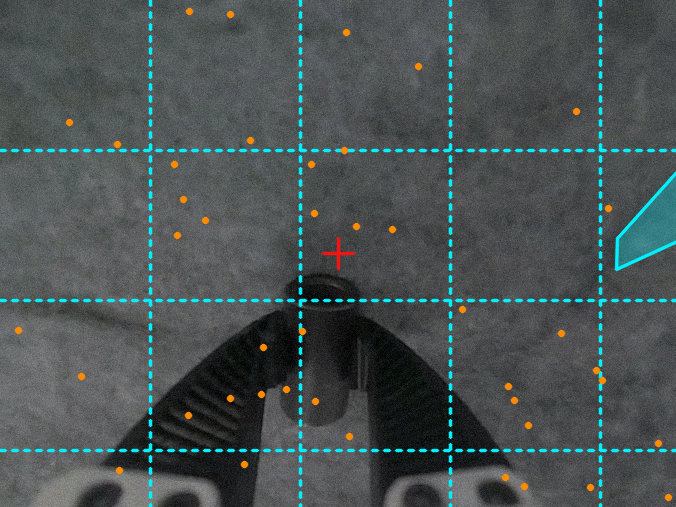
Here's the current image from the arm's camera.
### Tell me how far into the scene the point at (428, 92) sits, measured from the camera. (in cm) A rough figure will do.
10 centimeters

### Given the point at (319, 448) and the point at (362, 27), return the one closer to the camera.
the point at (362, 27)

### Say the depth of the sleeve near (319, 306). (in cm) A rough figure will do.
11 centimeters

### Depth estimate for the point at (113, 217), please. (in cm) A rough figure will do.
11 centimeters

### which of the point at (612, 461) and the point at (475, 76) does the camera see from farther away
the point at (612, 461)

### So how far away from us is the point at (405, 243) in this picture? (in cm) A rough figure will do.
12 centimeters

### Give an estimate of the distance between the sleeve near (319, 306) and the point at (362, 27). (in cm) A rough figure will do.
6 centimeters

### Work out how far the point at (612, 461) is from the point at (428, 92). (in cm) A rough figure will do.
12 centimeters

